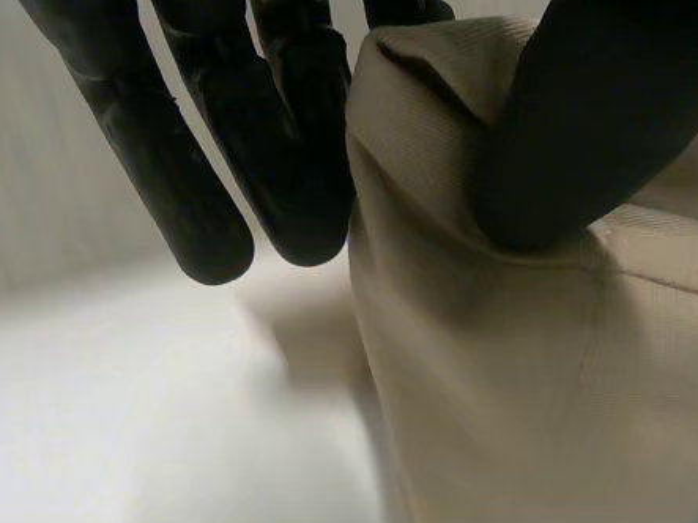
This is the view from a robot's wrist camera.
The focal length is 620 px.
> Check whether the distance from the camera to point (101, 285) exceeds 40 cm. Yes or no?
yes
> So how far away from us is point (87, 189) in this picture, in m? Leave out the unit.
0.633
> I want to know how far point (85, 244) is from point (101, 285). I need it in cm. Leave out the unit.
4.9
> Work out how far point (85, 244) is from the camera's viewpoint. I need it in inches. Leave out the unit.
25.5
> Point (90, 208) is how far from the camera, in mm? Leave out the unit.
639
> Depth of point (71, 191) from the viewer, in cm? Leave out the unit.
62.9
